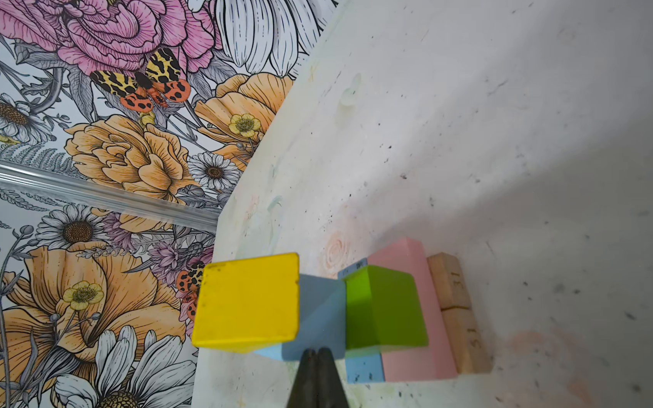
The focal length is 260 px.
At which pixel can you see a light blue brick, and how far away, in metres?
[364, 366], 0.132 metres

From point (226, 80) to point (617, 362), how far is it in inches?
20.31

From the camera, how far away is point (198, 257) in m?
0.714

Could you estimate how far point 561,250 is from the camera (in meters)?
0.105

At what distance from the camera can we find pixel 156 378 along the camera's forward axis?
0.536 metres

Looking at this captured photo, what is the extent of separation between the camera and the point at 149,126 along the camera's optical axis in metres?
0.511

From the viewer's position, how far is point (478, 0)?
6.77 inches

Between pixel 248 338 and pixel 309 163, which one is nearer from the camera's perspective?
pixel 248 338

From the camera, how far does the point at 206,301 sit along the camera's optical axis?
0.090 meters

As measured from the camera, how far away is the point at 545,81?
12.7cm

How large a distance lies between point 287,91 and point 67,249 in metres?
0.592

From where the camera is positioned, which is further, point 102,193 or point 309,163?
point 102,193

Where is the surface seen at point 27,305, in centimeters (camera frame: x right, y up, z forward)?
(-59.3, -18.7, 47.7)

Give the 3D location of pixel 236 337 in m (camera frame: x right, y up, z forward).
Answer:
(-0.030, -0.041, 0.082)

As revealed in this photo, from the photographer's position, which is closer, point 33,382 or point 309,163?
point 309,163

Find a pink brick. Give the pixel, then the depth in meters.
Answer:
(434, 336), 0.112 meters

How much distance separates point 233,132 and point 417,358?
530 mm

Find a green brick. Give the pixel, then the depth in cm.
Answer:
(384, 306), 10.2 cm

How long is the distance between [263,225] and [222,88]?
0.246 m

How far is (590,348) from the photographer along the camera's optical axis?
9.2 centimetres

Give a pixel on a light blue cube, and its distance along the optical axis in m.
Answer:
(322, 310), 0.102 m
